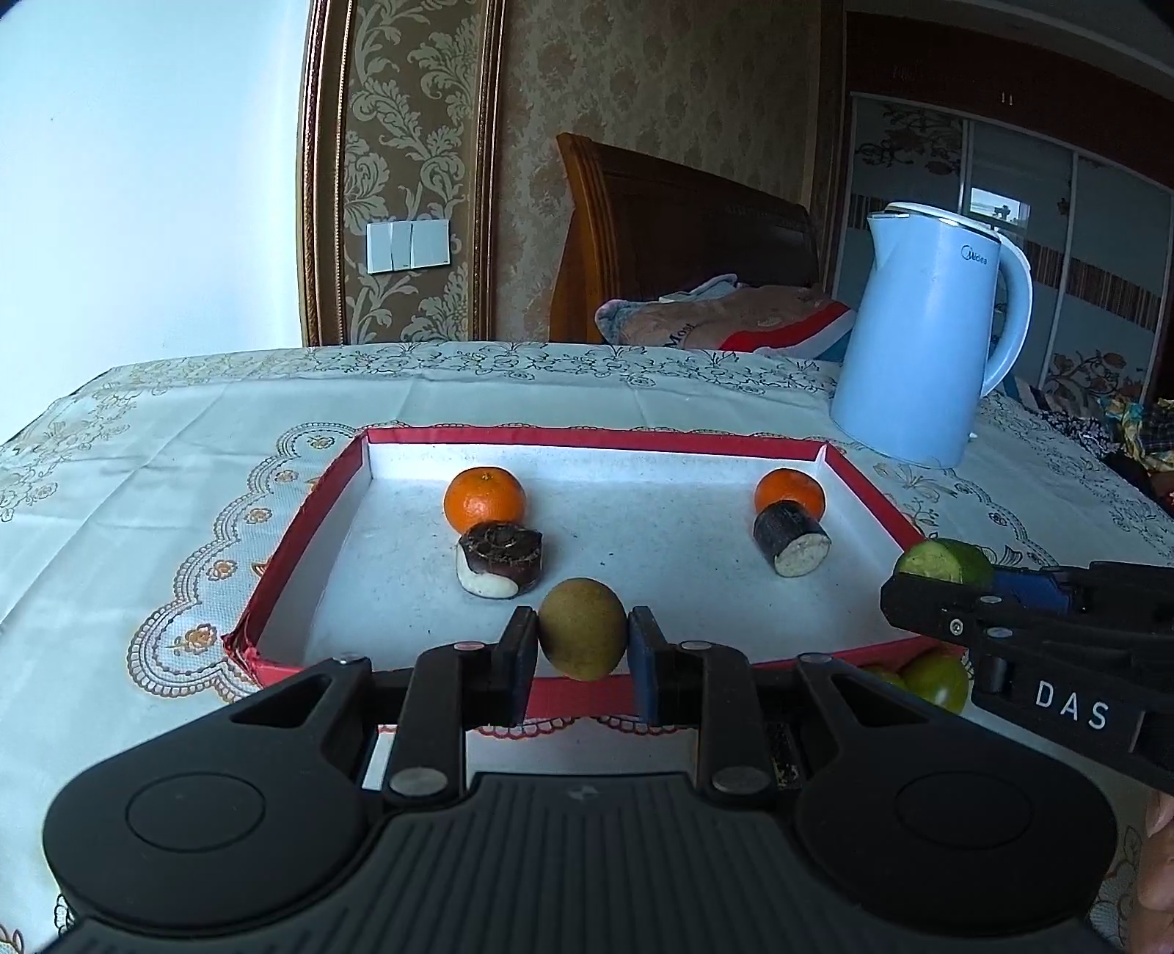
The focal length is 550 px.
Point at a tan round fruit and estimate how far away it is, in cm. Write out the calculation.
Location: (580, 614)
Edge pixels: (582, 578), (582, 680)
Apparent size = 680 - 578 = 102 px
True size: about 2.9 cm
Depth = focal length * true size / apparent size = 550 * 2.9 / 102 = 15.6 cm
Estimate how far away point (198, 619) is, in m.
0.214
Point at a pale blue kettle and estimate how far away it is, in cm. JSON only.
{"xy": [915, 376], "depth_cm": 41.4}
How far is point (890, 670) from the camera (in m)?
0.196
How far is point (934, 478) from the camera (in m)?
0.412
